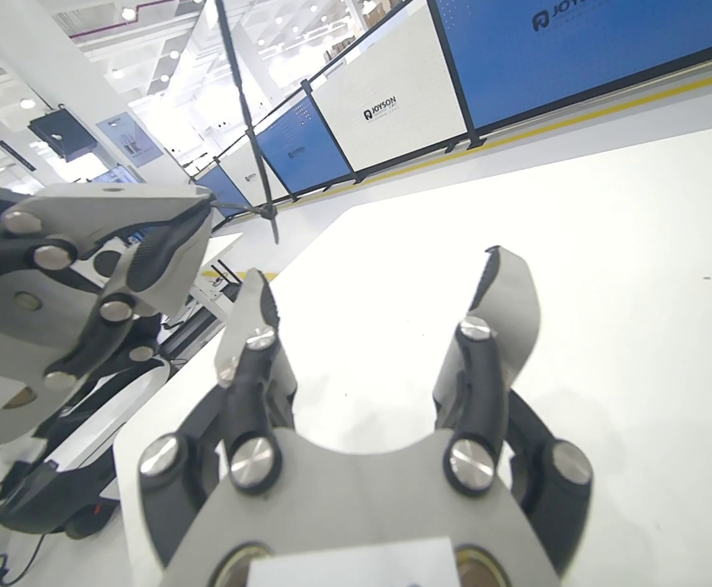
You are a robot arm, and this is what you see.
1. Is distance camera to the spot at (x=197, y=30) smaller than 200 centimetres? Write 1 for yes and 0 for no.
0
2. Can you tell if the spot at (x=402, y=98) is closer to the camera than the white table at (x=595, y=330)? Write 1 for yes and 0 for no.
0
3. Please tell me the depth of the spot at (x=642, y=289) as seen from the camera. Reply in plain English.
That's 19.3 centimetres.
4. Range to the spot at (x=96, y=557)? Reply in plain English.
It's 135.2 centimetres away.
5. Depth of the spot at (x=435, y=358) from the viewer? Reply in plain English.
Roughly 24.8 centimetres.
6. What's the range from the camera to the spot at (x=410, y=88)? Reply in plain English.
Its depth is about 215.8 centimetres.
7. Tell me the distance from the camera to the spot at (x=654, y=181). Reply in plain English.
Approximately 25.1 centimetres.
